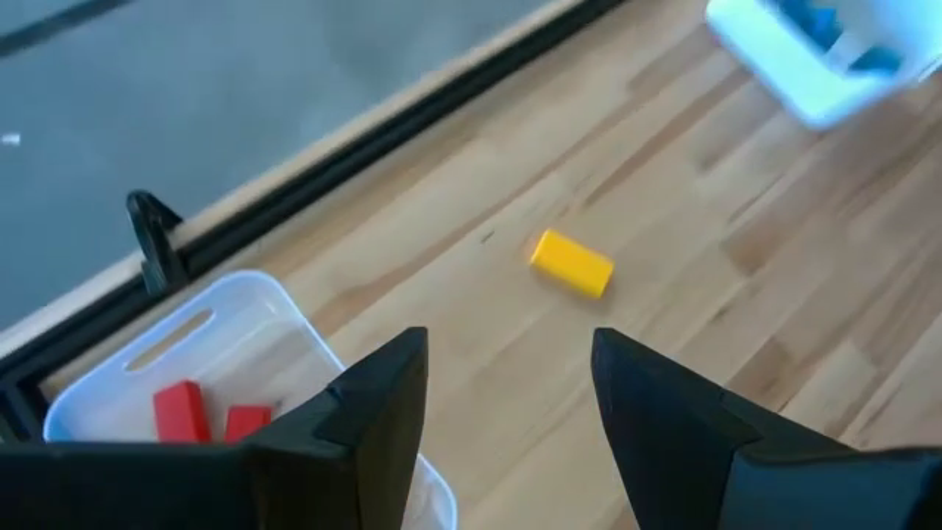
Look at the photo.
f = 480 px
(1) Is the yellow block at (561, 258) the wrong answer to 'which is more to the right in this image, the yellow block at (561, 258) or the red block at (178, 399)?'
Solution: no
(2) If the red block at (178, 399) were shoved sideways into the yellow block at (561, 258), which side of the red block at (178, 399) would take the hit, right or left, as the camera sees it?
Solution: right
